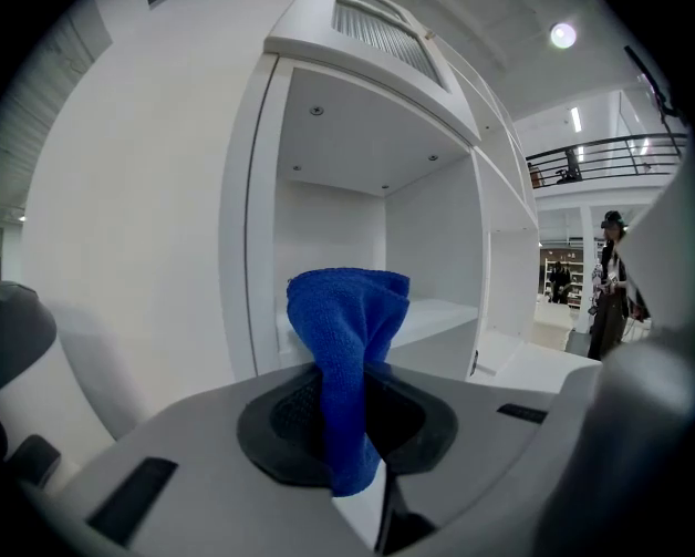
I wonder if the surface at (x=380, y=281) is further away from the camera than the surface at (x=236, y=243). Answer yes or no. Answer: Yes
I wonder if the surface at (x=473, y=151) is further away from the camera than the surface at (x=418, y=282). Answer yes or no. Answer: No
I wonder if the surface at (x=235, y=299) is further away from the camera than the surface at (x=494, y=295). Answer yes or no. Answer: No
